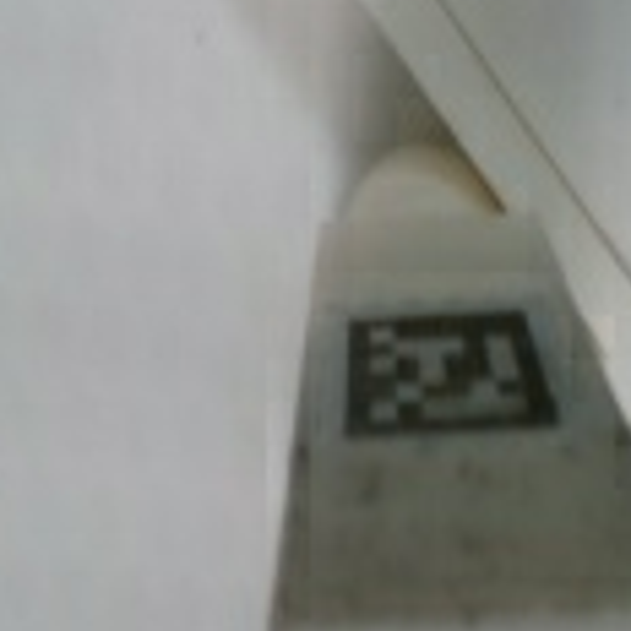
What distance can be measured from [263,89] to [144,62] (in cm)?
2.0

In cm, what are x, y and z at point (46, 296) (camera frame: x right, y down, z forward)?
(-4.5, -0.2, 15.2)

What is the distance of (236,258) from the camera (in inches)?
5.86

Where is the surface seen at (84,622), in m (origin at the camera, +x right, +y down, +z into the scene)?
(-0.041, 0.031, 0.161)

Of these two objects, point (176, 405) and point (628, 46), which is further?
point (176, 405)

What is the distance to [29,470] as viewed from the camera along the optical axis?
157 millimetres

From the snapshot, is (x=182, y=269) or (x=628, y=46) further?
(x=182, y=269)

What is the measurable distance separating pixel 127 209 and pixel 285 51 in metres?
0.031

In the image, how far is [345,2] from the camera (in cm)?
14.1

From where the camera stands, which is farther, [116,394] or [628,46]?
[116,394]

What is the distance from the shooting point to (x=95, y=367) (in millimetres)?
153

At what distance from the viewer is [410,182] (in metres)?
0.135

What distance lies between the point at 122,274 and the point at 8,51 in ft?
0.088

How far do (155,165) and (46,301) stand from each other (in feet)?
0.076

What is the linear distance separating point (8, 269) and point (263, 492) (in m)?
0.048

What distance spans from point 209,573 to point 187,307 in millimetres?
28

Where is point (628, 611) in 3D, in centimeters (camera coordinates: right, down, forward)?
(2.2, 1.2, 6.0)

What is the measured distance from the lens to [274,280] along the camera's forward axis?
0.149 m

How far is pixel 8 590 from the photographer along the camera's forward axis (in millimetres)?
161

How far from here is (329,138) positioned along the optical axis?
14.5 centimetres

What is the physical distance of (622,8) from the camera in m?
0.115
